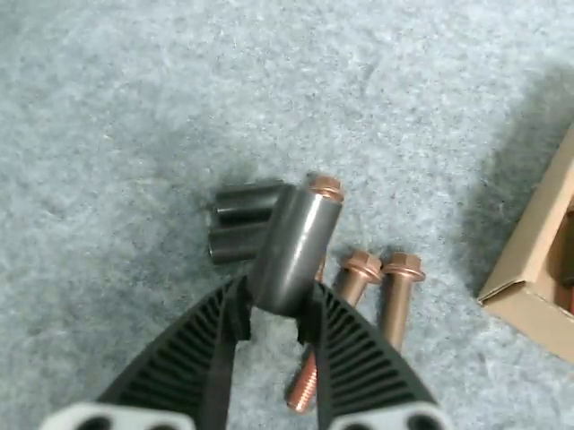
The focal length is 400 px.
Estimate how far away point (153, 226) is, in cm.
19.9
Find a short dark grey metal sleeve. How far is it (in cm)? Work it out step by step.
Pixel: (303, 219)
Edge pixels: (268, 311), (315, 193)
Size in pixels = sqrt((315 - 268)**2 + (311 - 193)**2) = 127 px
Physical size ~ 3.8 cm
Depth = focal length * physical size / size in pixels = 400 * 3.8 / 127 = 12.0 cm
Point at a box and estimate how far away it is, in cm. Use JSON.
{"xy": [523, 293], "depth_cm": 15.4}
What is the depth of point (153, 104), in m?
0.23
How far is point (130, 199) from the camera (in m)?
0.20
